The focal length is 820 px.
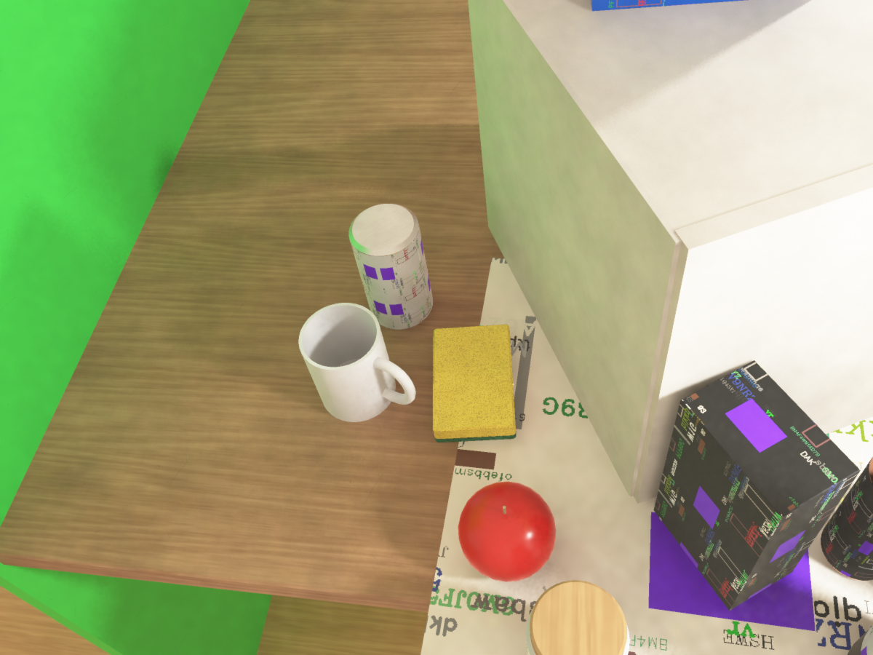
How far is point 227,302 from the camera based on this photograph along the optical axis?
88.5 cm

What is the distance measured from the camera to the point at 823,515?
54.8 cm

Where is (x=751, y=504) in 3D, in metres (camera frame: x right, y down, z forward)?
(0.201, 0.113, 0.521)

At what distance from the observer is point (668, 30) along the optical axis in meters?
0.552

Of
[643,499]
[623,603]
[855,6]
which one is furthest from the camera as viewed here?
[643,499]

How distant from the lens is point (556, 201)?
627mm

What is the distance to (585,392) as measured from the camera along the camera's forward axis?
0.732 metres

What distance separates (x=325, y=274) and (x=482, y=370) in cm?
23.0

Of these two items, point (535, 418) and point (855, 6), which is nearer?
point (855, 6)

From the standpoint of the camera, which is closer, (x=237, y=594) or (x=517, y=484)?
(x=517, y=484)

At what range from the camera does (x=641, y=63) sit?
0.534m

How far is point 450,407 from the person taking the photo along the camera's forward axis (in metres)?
0.746

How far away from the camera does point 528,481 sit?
0.721 metres

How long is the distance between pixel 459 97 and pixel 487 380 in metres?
0.450

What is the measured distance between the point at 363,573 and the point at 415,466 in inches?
4.15

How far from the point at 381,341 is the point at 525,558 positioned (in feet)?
0.747

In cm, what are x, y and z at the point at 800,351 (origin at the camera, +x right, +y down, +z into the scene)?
(25.6, 1.7, 57.4)
